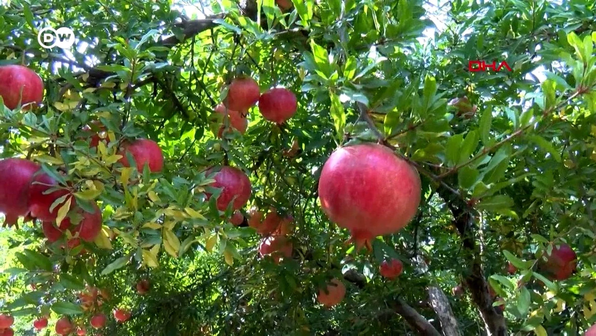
What's the range from the camera to the large ripe pomegranate near (369, 191)? Answer: 77.1 centimetres
What's the range from the camera to pixel (371, 194)? Answer: 77.1 centimetres
What's the range from the camera to pixel (431, 145)? Answer: 79.8 centimetres
What's the range from the camera to pixel (360, 159)? Answer: 77.7 centimetres
